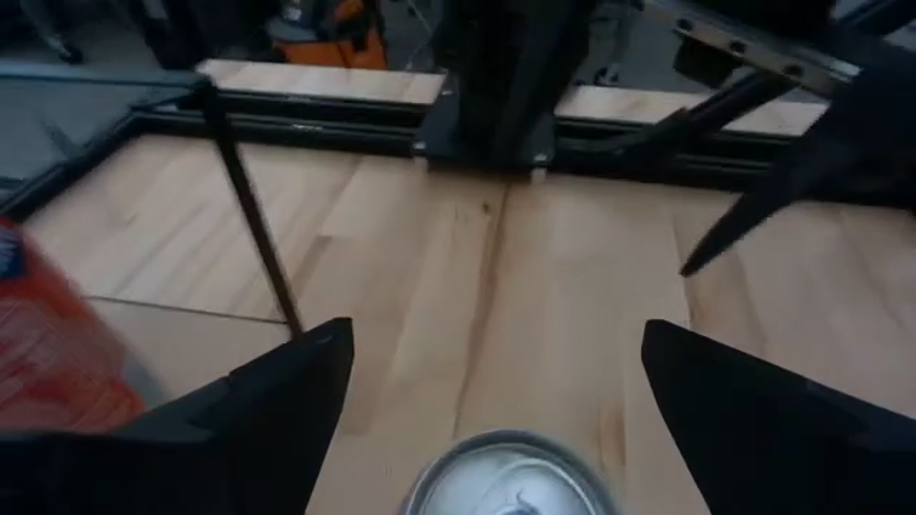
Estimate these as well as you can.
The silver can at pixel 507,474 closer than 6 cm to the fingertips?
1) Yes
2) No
1

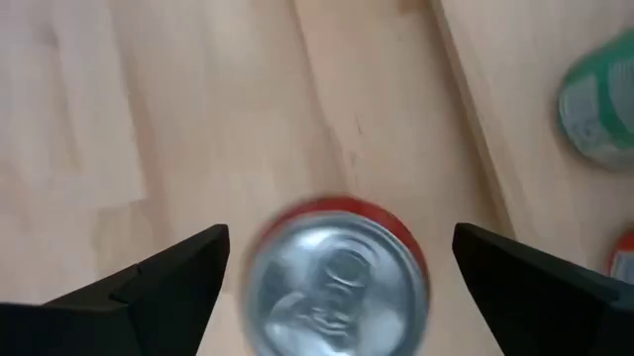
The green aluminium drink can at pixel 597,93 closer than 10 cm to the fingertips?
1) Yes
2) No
2

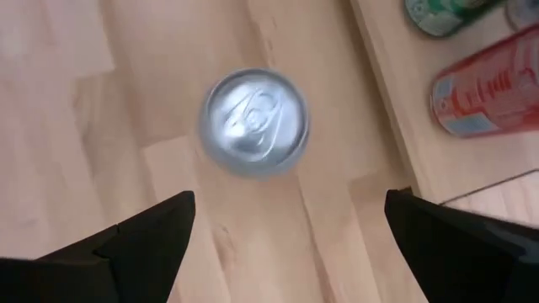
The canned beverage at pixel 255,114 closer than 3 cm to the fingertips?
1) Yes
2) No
2

